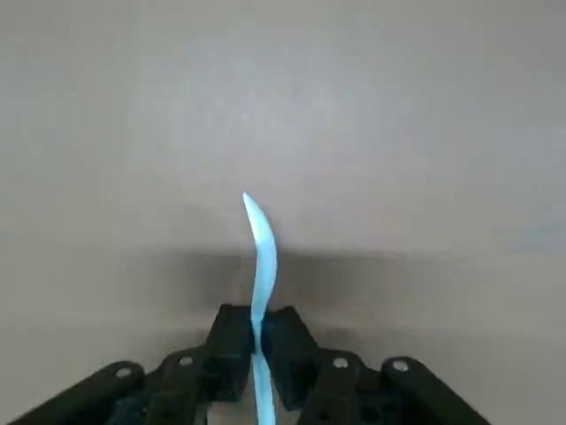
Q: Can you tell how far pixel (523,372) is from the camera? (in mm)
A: 170
